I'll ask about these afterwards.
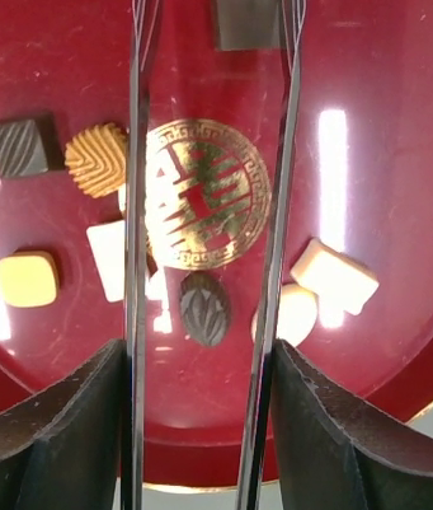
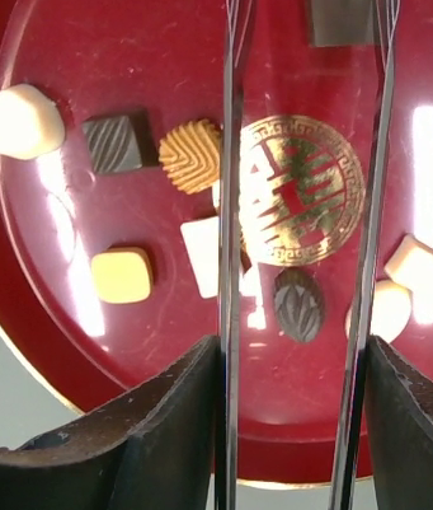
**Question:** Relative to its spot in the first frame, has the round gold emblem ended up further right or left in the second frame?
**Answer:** Right.

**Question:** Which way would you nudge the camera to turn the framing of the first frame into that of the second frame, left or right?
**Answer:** Left.

